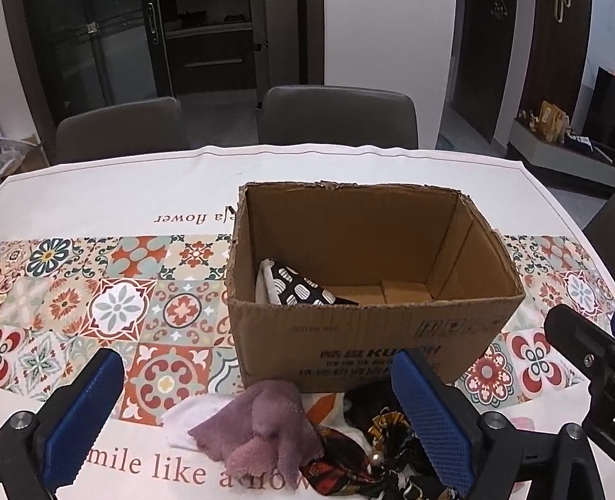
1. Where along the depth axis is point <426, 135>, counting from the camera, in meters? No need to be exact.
That's 1.56 meters.
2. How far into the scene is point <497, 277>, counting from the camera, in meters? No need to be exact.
Its depth is about 0.27 meters.
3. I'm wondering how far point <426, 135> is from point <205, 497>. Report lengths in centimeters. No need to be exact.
The distance is about 172 centimeters.
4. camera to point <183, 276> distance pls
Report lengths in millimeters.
The camera is 429 millimeters from point <183, 276>.
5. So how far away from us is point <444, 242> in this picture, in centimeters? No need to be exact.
It's 37 centimeters away.
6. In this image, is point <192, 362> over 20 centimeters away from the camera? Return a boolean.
true
